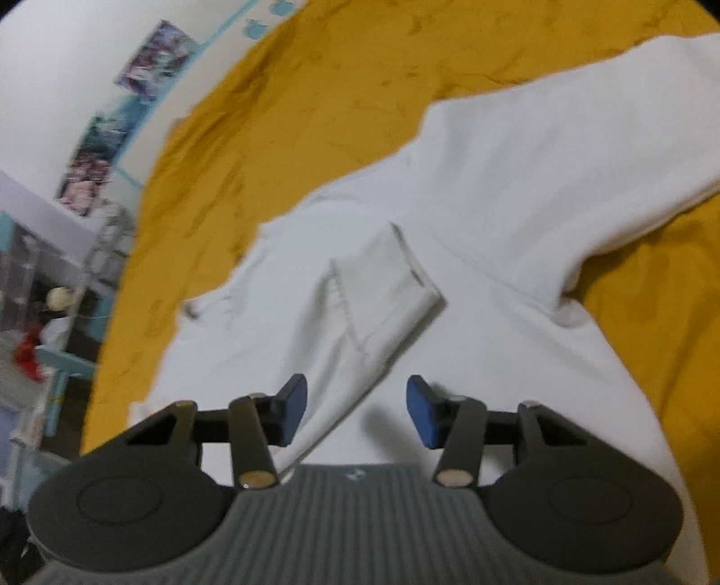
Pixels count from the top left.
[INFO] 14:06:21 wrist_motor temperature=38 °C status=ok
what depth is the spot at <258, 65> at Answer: 108.9 cm
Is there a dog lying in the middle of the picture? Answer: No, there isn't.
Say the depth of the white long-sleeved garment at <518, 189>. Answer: 18.6 cm
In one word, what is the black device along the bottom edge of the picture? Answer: Gripper
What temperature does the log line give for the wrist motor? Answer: The wrist motor temperature is 38 °C.
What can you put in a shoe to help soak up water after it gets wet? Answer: Crumpled newspaper
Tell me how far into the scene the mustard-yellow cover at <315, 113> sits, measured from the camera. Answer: 57.4 cm
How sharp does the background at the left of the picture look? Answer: The background at the left is blurry and lacks fine detail.
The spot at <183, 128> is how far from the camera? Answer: 124.0 cm
